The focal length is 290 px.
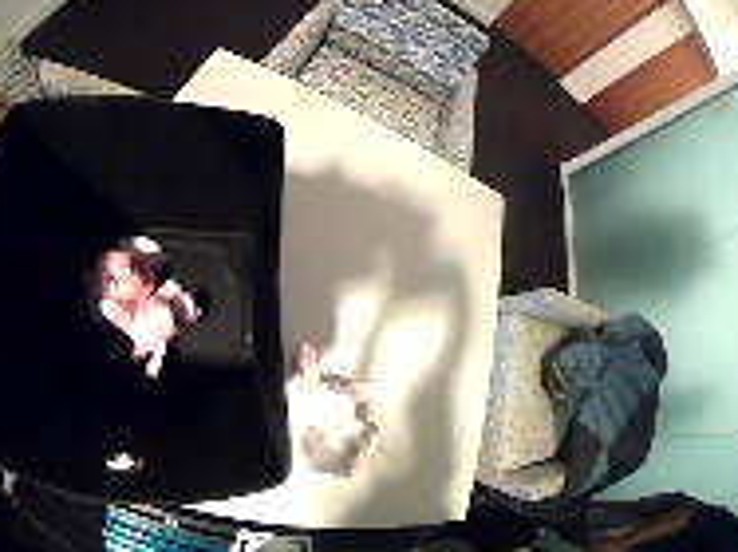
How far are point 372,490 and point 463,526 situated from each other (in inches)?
53.42

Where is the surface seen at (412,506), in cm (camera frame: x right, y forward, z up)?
(7.4, 47.1, -43.7)

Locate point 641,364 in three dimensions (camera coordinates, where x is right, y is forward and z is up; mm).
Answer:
(1187, 957, -412)

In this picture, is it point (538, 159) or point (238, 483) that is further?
point (538, 159)

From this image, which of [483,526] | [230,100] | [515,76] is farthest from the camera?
[515,76]

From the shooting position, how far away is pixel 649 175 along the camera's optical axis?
1578 mm

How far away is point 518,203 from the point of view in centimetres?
206.3

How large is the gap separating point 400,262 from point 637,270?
207.2 centimetres

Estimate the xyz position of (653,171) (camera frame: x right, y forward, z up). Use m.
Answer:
(2.129, 1.542, 0.772)

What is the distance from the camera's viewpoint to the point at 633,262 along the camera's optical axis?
1624 mm

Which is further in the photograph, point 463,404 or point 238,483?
point 463,404

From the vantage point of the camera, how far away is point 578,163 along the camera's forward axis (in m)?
2.269

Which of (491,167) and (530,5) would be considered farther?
(530,5)

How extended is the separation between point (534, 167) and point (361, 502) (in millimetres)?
2747

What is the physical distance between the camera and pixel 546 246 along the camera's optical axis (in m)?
2.093

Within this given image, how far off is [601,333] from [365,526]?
1346 millimetres

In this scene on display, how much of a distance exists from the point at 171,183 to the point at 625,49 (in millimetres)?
4891

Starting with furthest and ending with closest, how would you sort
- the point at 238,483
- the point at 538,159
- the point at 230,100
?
the point at 538,159
the point at 230,100
the point at 238,483

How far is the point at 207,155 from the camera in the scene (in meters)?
0.260

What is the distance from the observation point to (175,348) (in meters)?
0.389

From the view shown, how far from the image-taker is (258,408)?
12.10 inches

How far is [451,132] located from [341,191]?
77.1 cm

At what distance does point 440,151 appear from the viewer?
1119 mm
